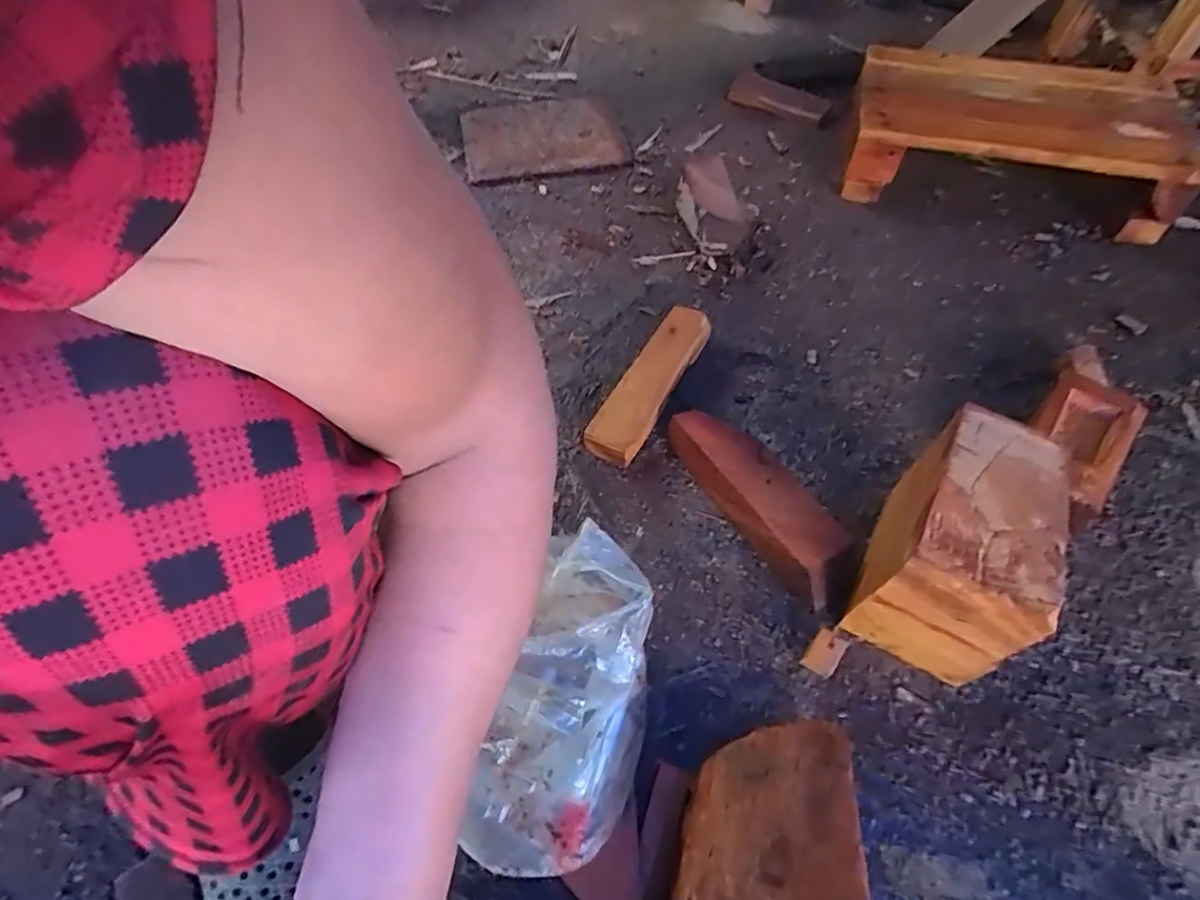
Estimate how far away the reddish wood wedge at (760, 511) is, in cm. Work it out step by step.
Edge pixels: (673, 415), (846, 599)
Actual size ≈ 21.7 cm
Apparent size = √((846 - 673)² + (599 - 415)²) = 253 px
Focal length ≈ 630 px
Distance from the camera = focal length × actual size / apparent size = 630 × 21.7 / 253 = 54.0 cm
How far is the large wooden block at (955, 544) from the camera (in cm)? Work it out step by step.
Edge pixels: (1025, 426), (926, 672)
Actual size ≈ 19.5 cm
Apparent size = √((1025 - 926)² + (672 - 426)²) = 265 px
Distance from the camera = focal length × actual size / apparent size = 630 × 19.5 / 265 = 46.4 cm
